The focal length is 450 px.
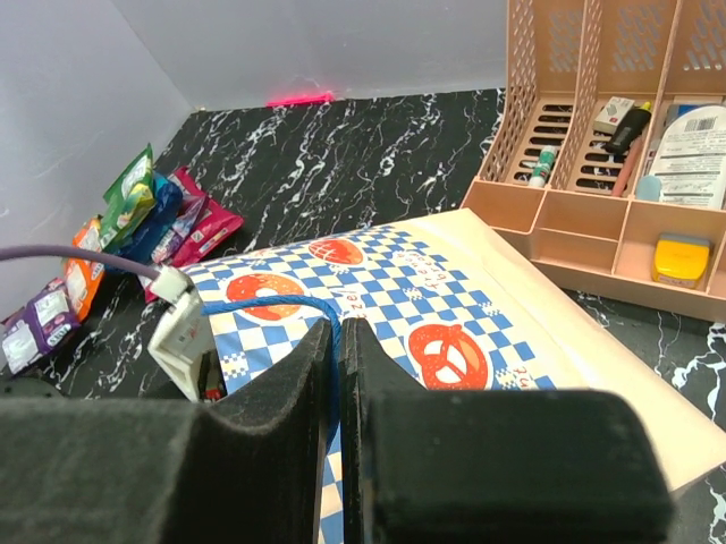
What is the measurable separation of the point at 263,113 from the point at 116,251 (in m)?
0.431

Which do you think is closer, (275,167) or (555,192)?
(555,192)

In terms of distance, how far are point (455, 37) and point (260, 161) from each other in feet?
1.306

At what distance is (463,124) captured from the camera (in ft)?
2.316

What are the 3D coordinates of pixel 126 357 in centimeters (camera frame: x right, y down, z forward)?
(-35.5, 12.2, 66.3)

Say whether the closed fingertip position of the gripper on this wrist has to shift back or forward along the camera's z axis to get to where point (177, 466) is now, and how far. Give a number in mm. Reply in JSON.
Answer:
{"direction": "back", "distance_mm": 115}

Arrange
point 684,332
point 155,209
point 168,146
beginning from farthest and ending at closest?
point 168,146 → point 155,209 → point 684,332

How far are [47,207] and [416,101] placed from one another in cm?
70.0

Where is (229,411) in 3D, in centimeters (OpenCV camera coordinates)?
(-2.3, 2.4, 7.7)

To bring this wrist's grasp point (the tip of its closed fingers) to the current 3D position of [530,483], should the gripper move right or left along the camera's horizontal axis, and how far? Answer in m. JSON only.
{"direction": "right", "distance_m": 0.019}

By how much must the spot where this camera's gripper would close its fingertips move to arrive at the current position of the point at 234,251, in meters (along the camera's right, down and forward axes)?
(-0.200, -0.057, 0.567)

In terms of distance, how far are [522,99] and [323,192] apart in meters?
0.323

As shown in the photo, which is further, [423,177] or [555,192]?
[423,177]

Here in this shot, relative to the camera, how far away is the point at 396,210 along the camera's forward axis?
2.133 ft

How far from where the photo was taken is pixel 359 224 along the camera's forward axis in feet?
2.159

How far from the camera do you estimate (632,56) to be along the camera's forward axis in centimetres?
56.1

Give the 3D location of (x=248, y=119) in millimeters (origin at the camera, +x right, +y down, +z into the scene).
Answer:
(-241, -329, 933)

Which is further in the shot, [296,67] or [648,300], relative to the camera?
[296,67]

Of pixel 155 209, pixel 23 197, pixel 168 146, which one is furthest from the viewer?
pixel 168 146

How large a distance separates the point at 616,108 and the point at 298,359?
64.6cm

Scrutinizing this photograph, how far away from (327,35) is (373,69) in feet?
0.326

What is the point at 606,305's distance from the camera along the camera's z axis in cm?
46.7

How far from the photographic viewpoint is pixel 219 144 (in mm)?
917

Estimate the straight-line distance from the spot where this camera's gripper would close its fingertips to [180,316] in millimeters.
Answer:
154

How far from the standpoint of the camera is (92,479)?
30mm

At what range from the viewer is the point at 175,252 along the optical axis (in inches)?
27.35

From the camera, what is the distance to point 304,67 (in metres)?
0.853
